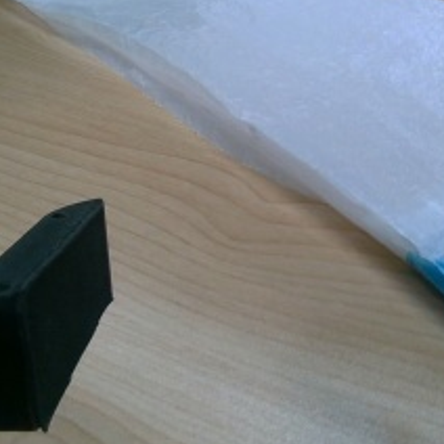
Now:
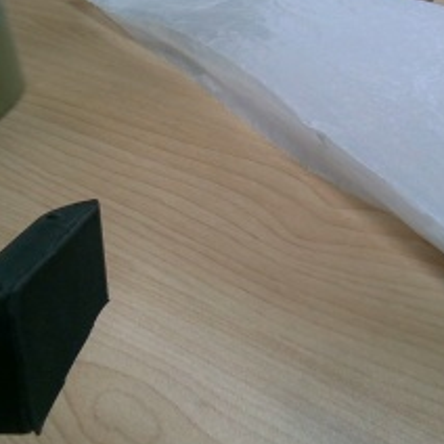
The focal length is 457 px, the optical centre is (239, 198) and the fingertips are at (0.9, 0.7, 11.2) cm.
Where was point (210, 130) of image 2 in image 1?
[139, 129]
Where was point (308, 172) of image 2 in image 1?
[243, 167]
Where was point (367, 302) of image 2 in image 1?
[305, 304]
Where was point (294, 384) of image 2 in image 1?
[227, 403]
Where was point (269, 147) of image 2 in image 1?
[201, 143]
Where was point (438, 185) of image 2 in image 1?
[376, 170]
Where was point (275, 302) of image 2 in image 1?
[208, 313]
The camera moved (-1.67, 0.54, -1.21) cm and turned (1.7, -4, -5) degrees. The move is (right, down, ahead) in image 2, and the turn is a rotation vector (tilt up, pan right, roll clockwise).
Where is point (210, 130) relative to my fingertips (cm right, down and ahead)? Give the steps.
Match in image 1: (139, 129)
Lens distortion: small
Without the rotation = (139, 129) rotated by (-1.7, 4, 5) degrees = (178, 137)
Parallax in x = 178 − 210 = -32 px
Pixels from centre = 178 − 239 = -61 px
Depth = (focal length × move right − pixels from centre × move ahead) / parallax = (457 × (-1.67) − (-61) × (-1.21)) / (-32) = (-763.19 − 73.81) / (-32) = -837 / (-32) = 26.2 cm
Right of the camera = (x − centre x) × depth / focal length = (210 − 239) × 26.2 / 457 = -1.7 cm
Down from the camera = (y − centre y) × depth / focal length = (130 − 198) × 26.2 / 457 = -3.9 cm
Offset = (right, down, depth) − fingertips = (-1.7, -3.9, 26.2) − (0.9, 0.7, 11.2) = (-2.6, -4.6, 15.0) cm
Between the fingers? no
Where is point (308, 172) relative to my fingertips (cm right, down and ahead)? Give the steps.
Match in image 1: (243, 167)
Lens distortion: small
Without the rotation = (243, 167) rotated by (-1.7, 4, 5) degrees = (277, 182)
Parallax in x = 277 − 308 = -31 px
Pixels from centre = 277 − 239 = 38 px
Depth = (focal length × move right − pixels from centre × move ahead) / parallax = (457 × (-1.67) − 38 × (-1.21)) / (-31) = (-763.19 − (-45.98)) / (-31) = -717.21 / (-31) = 23.1 cm
Right of the camera = (x − centre x) × depth / focal length = (308 − 239) × 23.1 / 457 = 3.5 cm
Down from the camera = (y − centre y) × depth / focal length = (172 − 198) × 23.1 / 457 = -1.3 cm
Offset = (right, down, depth) − fingertips = (3.5, -1.3, 23.1) − (0.9, 0.7, 11.2) = (2.6, -2.0, 11.9) cm
Between the fingers? no
